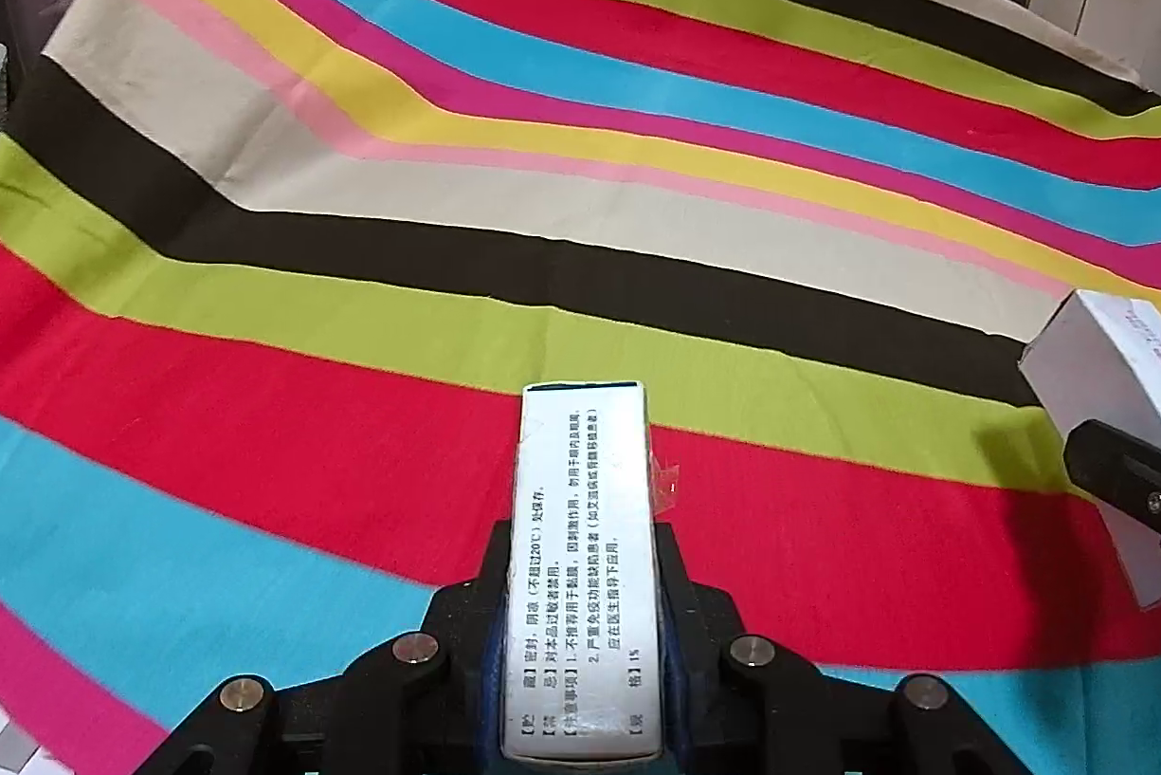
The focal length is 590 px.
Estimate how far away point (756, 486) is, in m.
0.16
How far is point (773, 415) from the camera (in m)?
0.18
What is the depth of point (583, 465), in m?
0.11
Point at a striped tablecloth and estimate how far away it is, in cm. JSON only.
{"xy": [493, 202], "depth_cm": 25.7}
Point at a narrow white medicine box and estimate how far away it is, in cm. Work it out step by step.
Location: (584, 562)
Opposite edges: (508, 575), (657, 575)
Size in pixels = 657 - 508 = 149 px
True size ≈ 2.5 cm
Distance = focal length · true size / size in pixels = 590 · 2.5 / 149 = 9.9 cm
